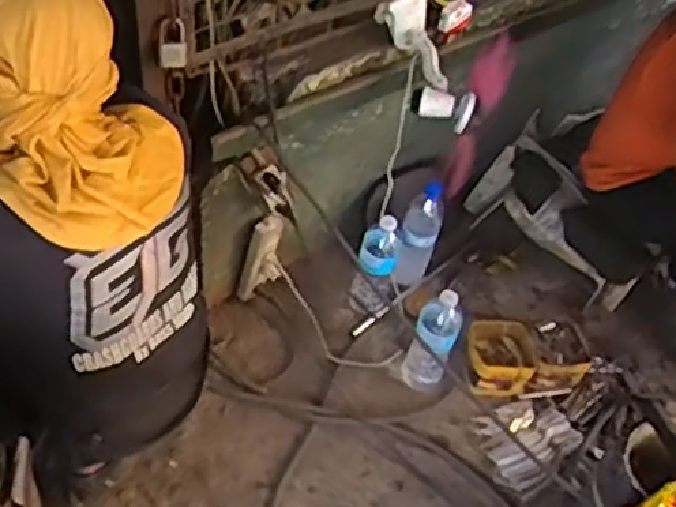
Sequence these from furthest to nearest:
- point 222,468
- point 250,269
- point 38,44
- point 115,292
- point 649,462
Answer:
point 250,269
point 222,468
point 649,462
point 115,292
point 38,44

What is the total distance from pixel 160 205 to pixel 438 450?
0.80m

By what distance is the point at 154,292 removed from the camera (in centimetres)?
119.9

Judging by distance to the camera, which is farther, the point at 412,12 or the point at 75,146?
the point at 412,12

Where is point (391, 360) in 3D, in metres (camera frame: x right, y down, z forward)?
(0.111, 0.220, 1.790)

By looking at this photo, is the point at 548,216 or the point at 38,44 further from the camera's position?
the point at 548,216

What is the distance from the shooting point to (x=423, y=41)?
1589 mm

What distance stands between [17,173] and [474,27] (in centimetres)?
101.3

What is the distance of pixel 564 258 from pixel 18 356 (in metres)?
1.16

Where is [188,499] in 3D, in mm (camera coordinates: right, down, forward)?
(-269, 444, 1561)

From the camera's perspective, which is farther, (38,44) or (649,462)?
(649,462)

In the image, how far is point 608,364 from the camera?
1.81 m

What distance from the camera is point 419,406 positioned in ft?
5.73

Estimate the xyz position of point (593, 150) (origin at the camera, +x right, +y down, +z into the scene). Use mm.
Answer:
(517, -208, 1773)

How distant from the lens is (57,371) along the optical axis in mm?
1189

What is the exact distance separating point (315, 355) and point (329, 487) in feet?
0.89

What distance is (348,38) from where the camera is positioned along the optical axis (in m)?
1.60

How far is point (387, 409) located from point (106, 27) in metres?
0.98

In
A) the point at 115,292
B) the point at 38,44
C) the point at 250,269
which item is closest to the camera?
the point at 38,44

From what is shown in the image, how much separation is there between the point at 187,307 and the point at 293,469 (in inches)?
20.05

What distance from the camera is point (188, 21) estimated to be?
1296 millimetres

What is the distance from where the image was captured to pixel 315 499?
5.218ft

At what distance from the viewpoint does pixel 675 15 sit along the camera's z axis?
150.0 cm
